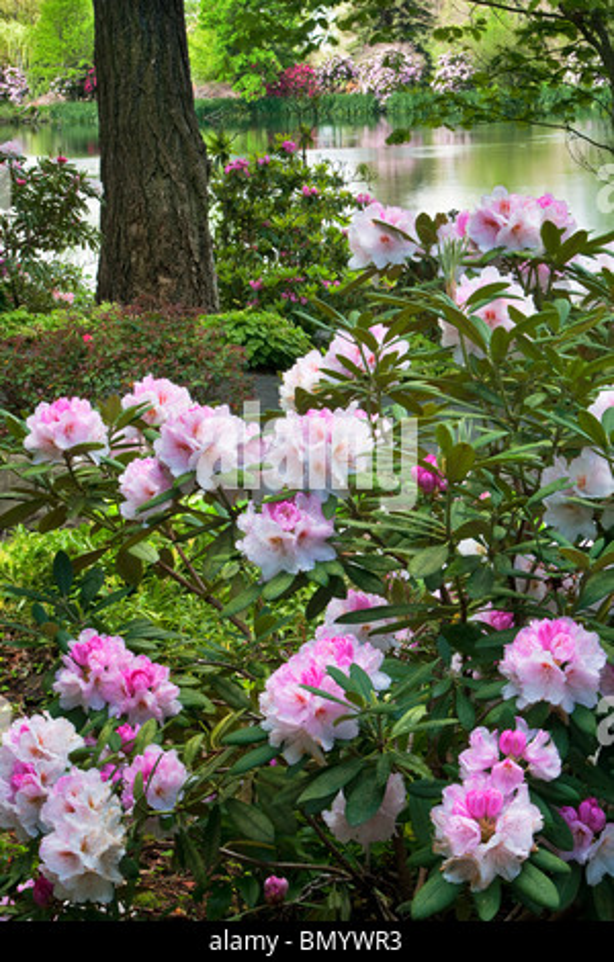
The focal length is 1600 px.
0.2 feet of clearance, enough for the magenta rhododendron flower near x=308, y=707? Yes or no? No
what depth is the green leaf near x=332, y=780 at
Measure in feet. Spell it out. Six feet
